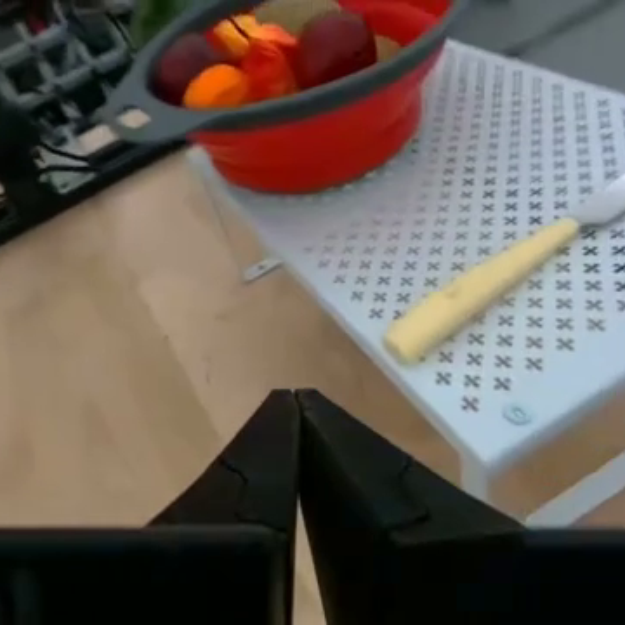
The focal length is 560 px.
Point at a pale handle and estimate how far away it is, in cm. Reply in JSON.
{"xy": [436, 318], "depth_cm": 23.8}
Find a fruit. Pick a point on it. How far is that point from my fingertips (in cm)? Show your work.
Where the fingertips would meet: pixel (291, 412), depth ≈ 10.9 cm
Fruit: pixel (335, 51), depth ≈ 29.2 cm
Ahead = object depth - fingertip depth = 29.2 - 10.9 = 18.3 cm
Right of the fingertips ≈ 4.2 cm
Down from the fingertips ≈ -15.8 cm
Straight-line distance = sqrt(ahead^2 + right^2 + down^2) = sqrt(18.3^2 + 4.2^2 + (-15.8)^2) = 24.5 cm
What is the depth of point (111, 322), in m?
0.537
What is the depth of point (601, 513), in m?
0.301
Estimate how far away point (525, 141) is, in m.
0.316
